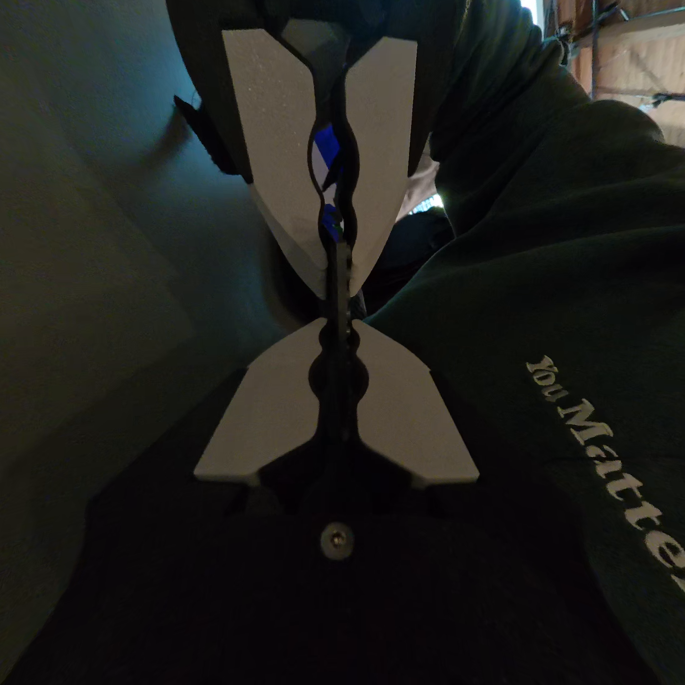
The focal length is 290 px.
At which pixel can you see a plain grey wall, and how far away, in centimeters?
(92, 259), 11.7 centimeters

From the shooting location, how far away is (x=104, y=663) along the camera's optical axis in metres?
0.037

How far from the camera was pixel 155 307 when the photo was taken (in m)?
0.137

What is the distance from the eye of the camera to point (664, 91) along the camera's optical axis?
2889 mm

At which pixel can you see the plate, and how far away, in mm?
[341, 270], 114 mm

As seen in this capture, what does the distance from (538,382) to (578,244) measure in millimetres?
119

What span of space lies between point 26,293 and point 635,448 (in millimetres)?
259

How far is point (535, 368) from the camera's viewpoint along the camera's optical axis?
7.08 inches

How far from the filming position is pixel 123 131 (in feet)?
0.496

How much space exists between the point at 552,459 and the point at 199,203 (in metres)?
0.256

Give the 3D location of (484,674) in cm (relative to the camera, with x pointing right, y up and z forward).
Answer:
(1.8, -4.3, 3.7)

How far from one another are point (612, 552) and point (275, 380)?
161mm

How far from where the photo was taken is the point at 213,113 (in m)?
0.094

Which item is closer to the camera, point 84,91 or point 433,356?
point 84,91

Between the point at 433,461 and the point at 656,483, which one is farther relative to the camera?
the point at 656,483

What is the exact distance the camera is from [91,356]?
0.354ft

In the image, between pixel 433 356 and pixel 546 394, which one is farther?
pixel 433 356

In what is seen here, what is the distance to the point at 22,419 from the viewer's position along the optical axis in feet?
0.285

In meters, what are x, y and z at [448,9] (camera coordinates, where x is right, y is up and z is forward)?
(0.037, 0.115, 0.099)
